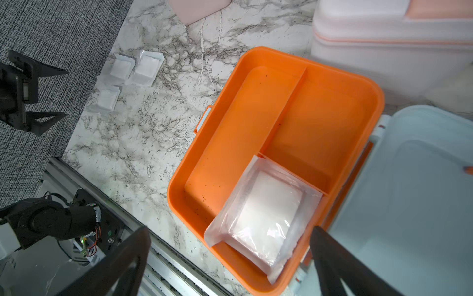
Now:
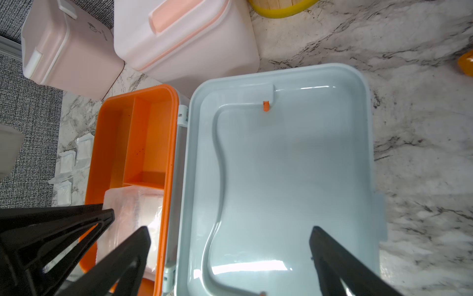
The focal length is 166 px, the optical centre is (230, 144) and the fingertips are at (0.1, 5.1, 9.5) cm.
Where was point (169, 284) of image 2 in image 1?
[300, 287]
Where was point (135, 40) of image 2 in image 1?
[370, 9]
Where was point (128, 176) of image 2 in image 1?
[264, 146]
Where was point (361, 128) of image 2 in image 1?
out of view
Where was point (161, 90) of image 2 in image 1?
[358, 82]
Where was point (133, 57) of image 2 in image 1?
[339, 24]
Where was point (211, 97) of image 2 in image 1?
[409, 122]
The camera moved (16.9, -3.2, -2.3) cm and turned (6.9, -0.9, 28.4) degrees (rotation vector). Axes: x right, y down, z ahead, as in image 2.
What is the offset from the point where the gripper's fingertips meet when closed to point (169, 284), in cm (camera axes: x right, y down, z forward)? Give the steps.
Match in image 1: (300, 287)
Lens distortion: small
With the camera's turn undone = (300, 287) rotated by (-6.9, 0.9, -28.4) degrees = (382, 267)
Disparity in x = 382 - 169 = 213 px
Pixels from centre = 382 - 230 = 152 px
Depth = (focal length * move right - pixels from centre * move ahead) / disparity = (166 * 16.9 - 152 * (-2.3)) / 213 = (2805.4 - (-349.6)) / 213 = 3155 / 213 = 14.8 cm
Right of the camera: about -5.4 cm
Down from the camera: about 11.7 cm
From the fingertips = (right, down, depth) - fingertips = (-5.4, 11.7, 14.8) - (0.1, 5.1, 9.5) = (-5.5, 6.6, 5.3) cm
Would the fingertips close on that exact spot? no
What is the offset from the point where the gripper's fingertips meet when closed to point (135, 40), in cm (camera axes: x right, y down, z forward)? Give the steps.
Match in image 1: (370, 9)
Lens distortion: small
With the camera's turn undone = (370, 9) rotated by (-6.9, 0.9, -28.4) degrees = (290, -7)
Disparity in x = 290 - 135 = 155 px
Pixels from centre = 290 - 230 = 60 px
Depth = (focal length * move right - pixels from centre * move ahead) / disparity = (166 * 16.9 - 60 * (-2.3)) / 155 = (2805.4 - (-138)) / 155 = 2943.4 / 155 = 19.0 cm
Right of the camera: about -10.9 cm
Down from the camera: about -11.1 cm
From the fingertips = (right, down, depth) - fingertips = (-10.9, -11.1, 19.0) - (0.1, 5.1, 9.5) = (-11.0, -16.2, 9.5) cm
Would the fingertips close on that exact spot? no
